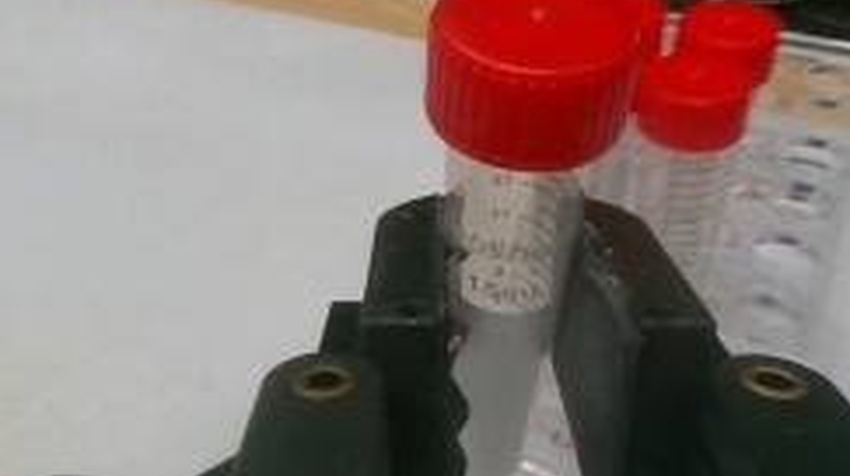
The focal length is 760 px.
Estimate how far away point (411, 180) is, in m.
0.334
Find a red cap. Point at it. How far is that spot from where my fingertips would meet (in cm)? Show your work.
Where the fingertips would meet: at (488, 267), depth ≈ 11.2 cm
Red cap: at (529, 43), depth ≈ 5.9 cm
Forward = object depth - fingertip depth = 5.9 - 11.2 = -5.3 cm
Right of the fingertips ≈ -0.1 cm
Down from the fingertips ≈ -2.0 cm
Total distance = √(forward² + right² + down²) = √((-5.3)² + (-0.1)² + (-2.0)²) = 5.7 cm
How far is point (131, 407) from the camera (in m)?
0.248
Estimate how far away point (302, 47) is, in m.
0.439
